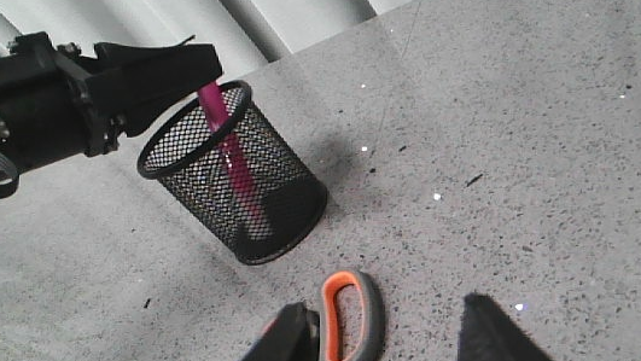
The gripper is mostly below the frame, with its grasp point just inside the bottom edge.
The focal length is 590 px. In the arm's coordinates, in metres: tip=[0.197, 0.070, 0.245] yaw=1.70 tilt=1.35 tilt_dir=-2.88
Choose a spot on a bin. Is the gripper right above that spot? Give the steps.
Bin: at (239, 188)
Spot straight below the gripper: below the picture
Error right in the picture: about -0.149 m
Error up in the picture: about 0.237 m
Picture right, in the arm's axes = (cos(yaw), sin(yaw)) = (cos(1.70), sin(1.70)) = (-0.129, 0.992)
Picture up, in the arm's axes = (-sin(yaw), cos(yaw)) = (-0.992, -0.129)
Move = error right * picture right + error up * picture up = -0.149 * (-0.129, 0.992) + 0.237 * (-0.992, -0.129) = (-0.216, -0.178) m
Goal = tip + move = (0.197, 0.070) + (-0.216, -0.178) = (-0.019, -0.108) m
Distance to move = sqrt((-0.216)^2 + (-0.178)^2) = 0.280 m
Lined up (within 0.02 m)? 0.280 >= 0.02, so no
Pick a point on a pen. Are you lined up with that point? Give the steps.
Pen: at (231, 158)
Spot straight below the gripper: below the picture
Error right in the picture: about -0.140 m
Error up in the picture: about 0.238 m
Picture right, in the arm's axes = (cos(yaw), sin(yaw)) = (cos(1.70), sin(1.70)) = (-0.129, 0.992)
Picture up, in the arm's axes = (-sin(yaw), cos(yaw)) = (-0.992, -0.129)
Move = error right * picture right + error up * picture up = -0.140 * (-0.129, 0.992) + 0.238 * (-0.992, -0.129) = (-0.218, -0.170) m
Goal = tip + move = (0.197, 0.070) + (-0.218, -0.170) = (-0.021, -0.100) m
Distance to move = sqrt((-0.218)^2 + (-0.170)^2) = 0.276 m
Lined up (within 0.02 m)? 0.276 >= 0.02, so no
